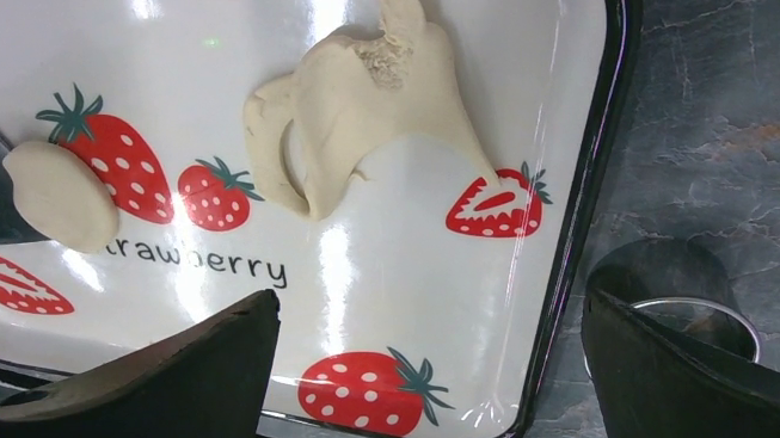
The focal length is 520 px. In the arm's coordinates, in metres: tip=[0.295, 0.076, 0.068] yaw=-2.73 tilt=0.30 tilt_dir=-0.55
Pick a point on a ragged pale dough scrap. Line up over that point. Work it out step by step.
Ragged pale dough scrap: pixel (65, 205)
Going straight down, the gripper lands at: (458, 195)
Gap right in the image ≈ -0.175 m
Gap up in the image ≈ -0.019 m
Image right, in the arm's axes = (cos(yaw), sin(yaw)) = (cos(-2.73), sin(-2.73)) = (-0.916, -0.400)
Image up, in the arm's axes = (-sin(yaw), cos(yaw)) = (0.400, -0.916)
Move = gap right × image right + gap up × image up = -0.175 × (-0.916, -0.400) + (-0.019) × (0.400, -0.916) = (0.153, 0.087) m
Target = tip + move = (0.295, 0.076) + (0.153, 0.087) = (0.448, 0.163) m
Distance to move = √(0.153² + 0.087²) = 0.176 m
Lined up already (within 0.02 m)? 0.176 ≥ 0.02, so no
